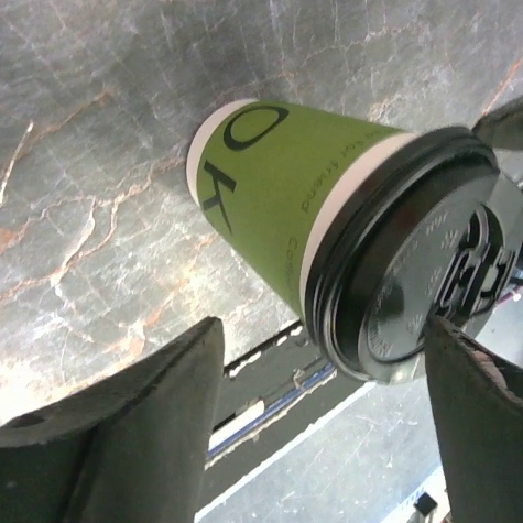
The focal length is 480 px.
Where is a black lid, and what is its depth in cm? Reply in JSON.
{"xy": [415, 255], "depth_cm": 13.0}
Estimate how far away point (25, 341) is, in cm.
20.2
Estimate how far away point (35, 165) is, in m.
0.17
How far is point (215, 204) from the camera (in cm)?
18.5
